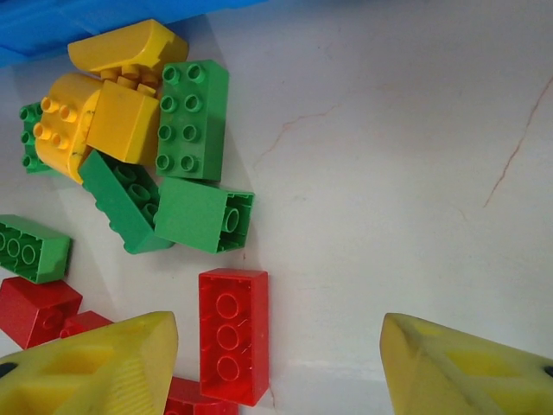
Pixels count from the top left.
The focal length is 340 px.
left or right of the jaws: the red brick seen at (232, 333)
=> left
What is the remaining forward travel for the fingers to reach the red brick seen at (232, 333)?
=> around 5.7 cm
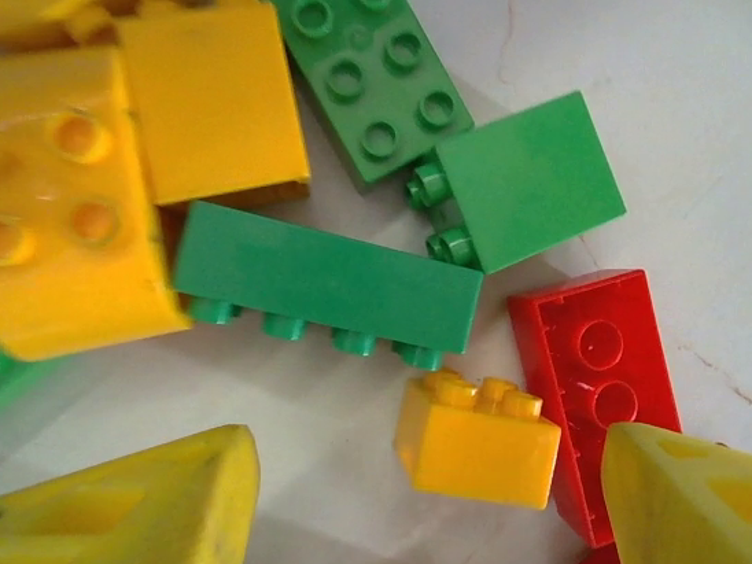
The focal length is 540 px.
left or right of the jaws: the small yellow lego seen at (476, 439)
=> right
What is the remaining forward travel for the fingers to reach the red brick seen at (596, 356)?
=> around 4.4 cm
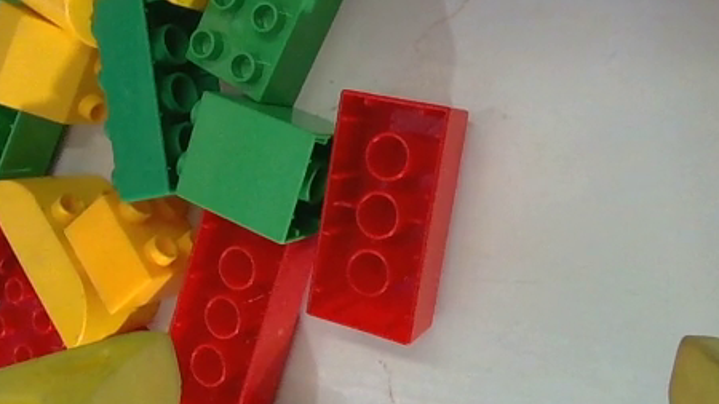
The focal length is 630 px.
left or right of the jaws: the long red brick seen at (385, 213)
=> left
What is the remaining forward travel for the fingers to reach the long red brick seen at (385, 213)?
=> around 7.5 cm
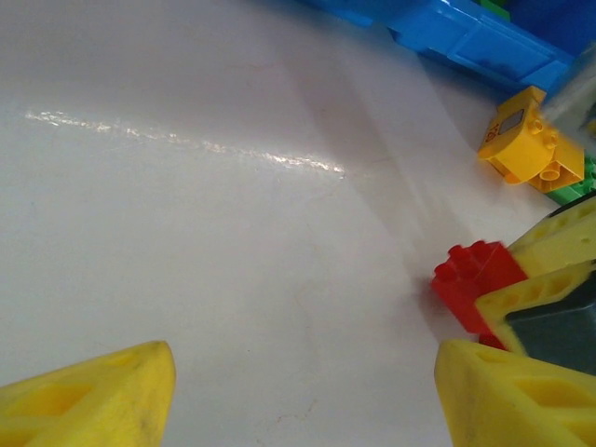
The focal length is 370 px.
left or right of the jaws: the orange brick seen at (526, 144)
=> right
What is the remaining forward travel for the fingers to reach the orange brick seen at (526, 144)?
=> around 17.7 cm
